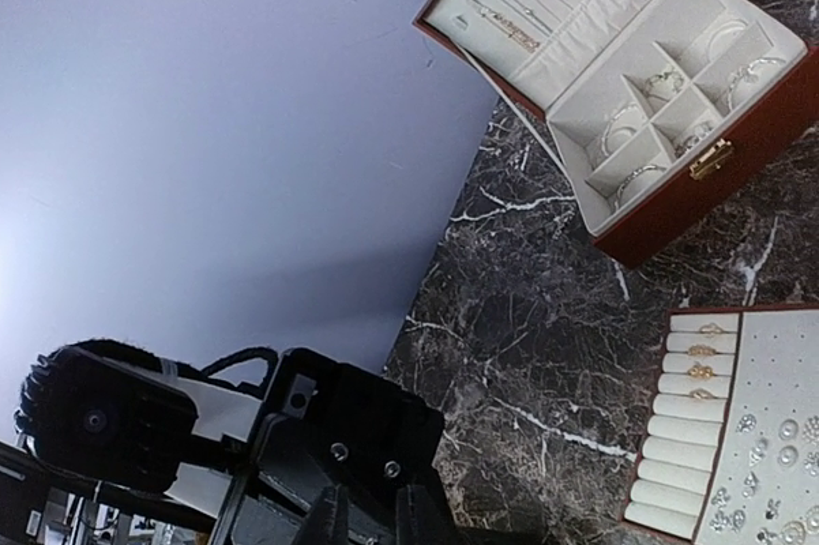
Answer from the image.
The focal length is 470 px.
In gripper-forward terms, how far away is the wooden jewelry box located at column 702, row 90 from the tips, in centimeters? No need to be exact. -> The wooden jewelry box located at column 702, row 90 is 27 centimeters ahead.
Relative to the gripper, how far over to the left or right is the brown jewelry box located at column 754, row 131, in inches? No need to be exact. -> That's 10 inches right.
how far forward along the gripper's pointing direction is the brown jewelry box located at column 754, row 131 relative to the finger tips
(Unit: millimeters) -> Estimated 192 millimeters.
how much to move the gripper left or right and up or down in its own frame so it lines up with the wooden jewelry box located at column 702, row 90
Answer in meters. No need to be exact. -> The alignment correction needed for the wooden jewelry box located at column 702, row 90 in gripper coordinates is 0.27 meters right and 0.09 meters up.
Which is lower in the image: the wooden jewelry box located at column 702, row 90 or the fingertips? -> The fingertips are lower in the image.
